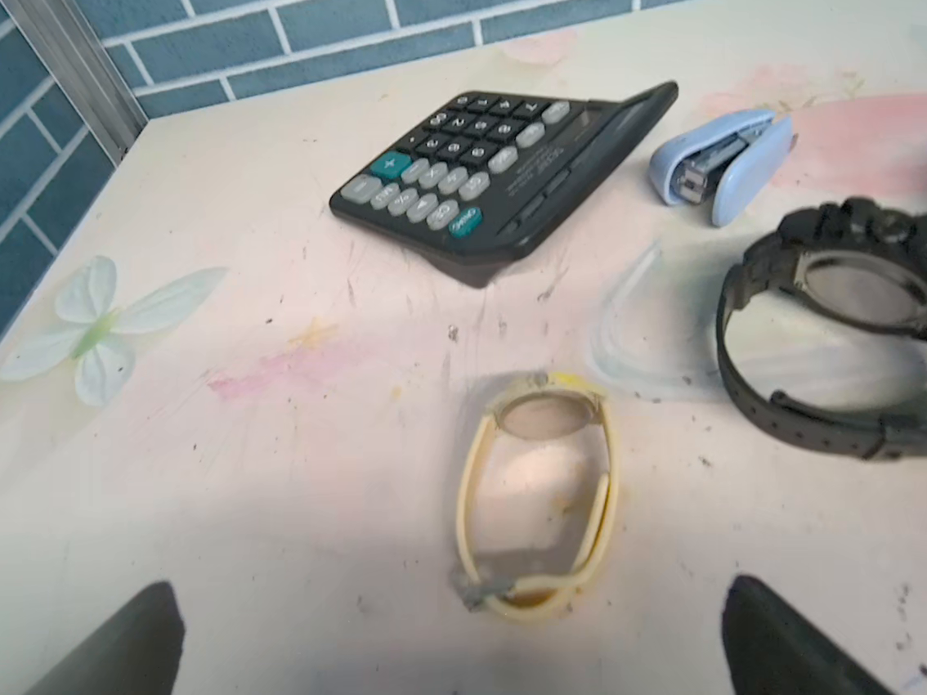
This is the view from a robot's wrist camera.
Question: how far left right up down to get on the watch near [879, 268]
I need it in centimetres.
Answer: Right 13.0 centimetres; up 1.5 centimetres

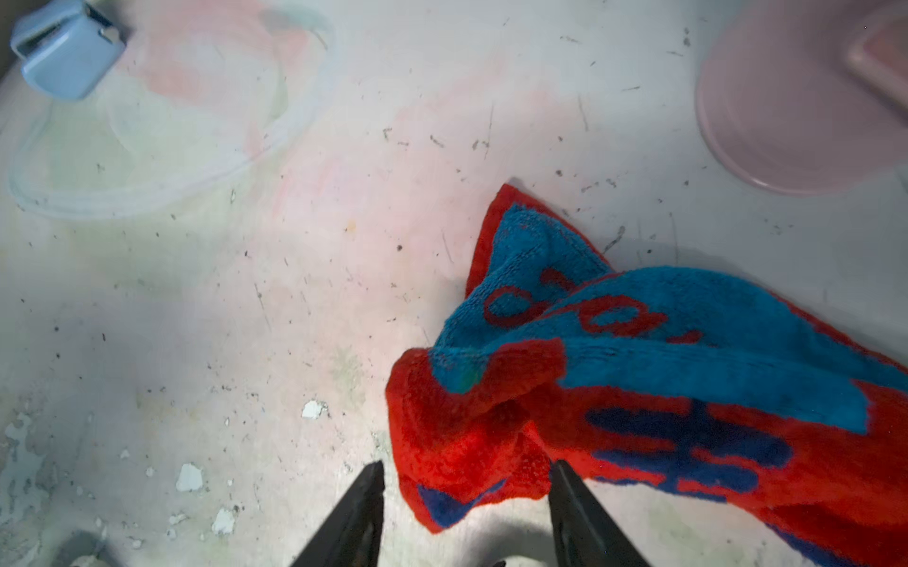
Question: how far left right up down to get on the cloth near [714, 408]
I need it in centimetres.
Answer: Right 9.0 centimetres; up 0.3 centimetres

